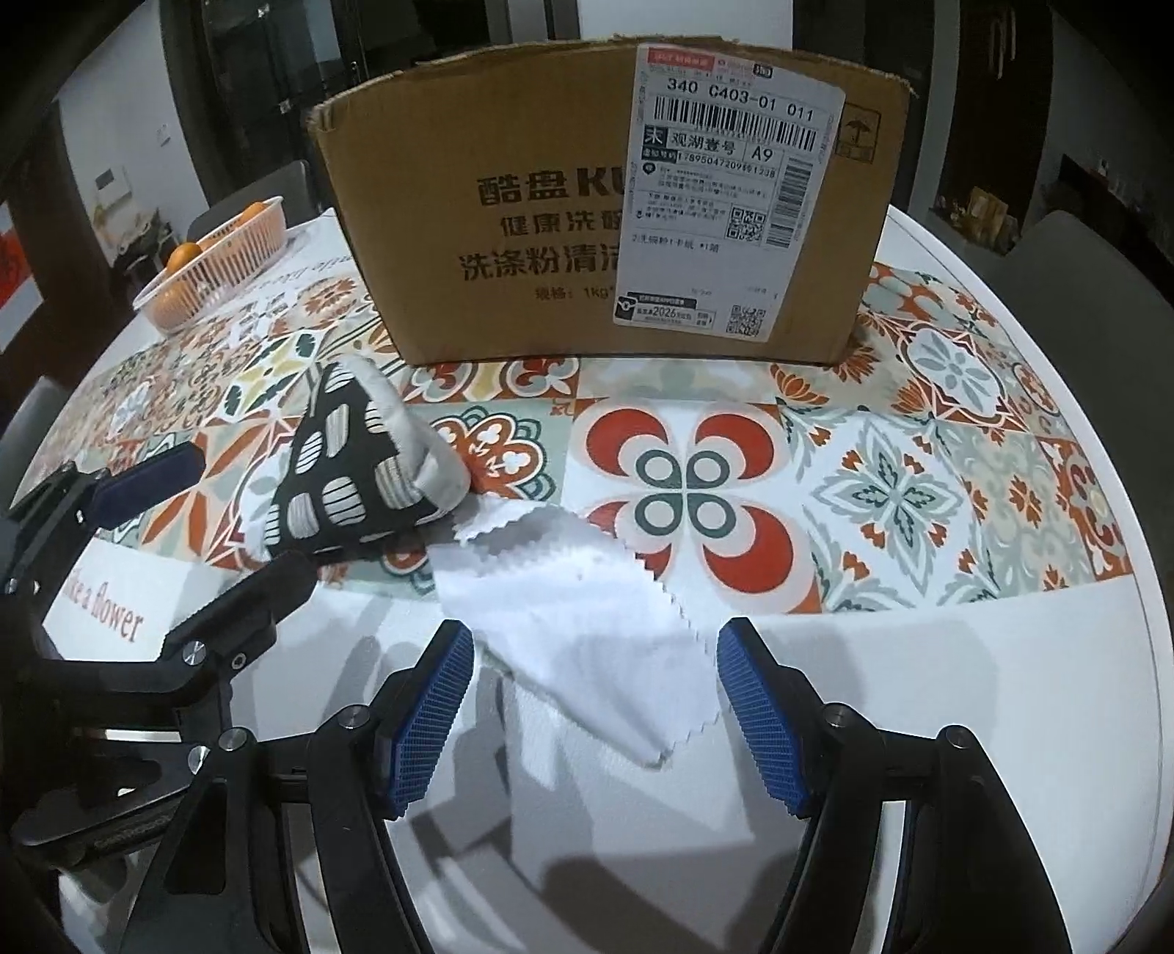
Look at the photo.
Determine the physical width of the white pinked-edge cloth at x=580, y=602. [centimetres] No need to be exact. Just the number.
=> 6
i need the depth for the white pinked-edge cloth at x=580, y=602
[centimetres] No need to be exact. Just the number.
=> 14
